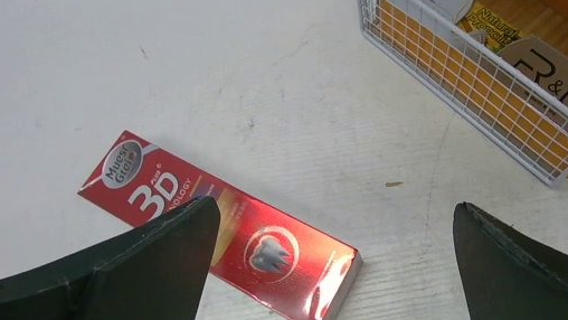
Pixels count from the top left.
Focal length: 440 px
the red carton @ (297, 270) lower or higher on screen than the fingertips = Lower.
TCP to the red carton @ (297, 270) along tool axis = 1.4 inches.
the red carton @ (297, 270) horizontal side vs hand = Left.
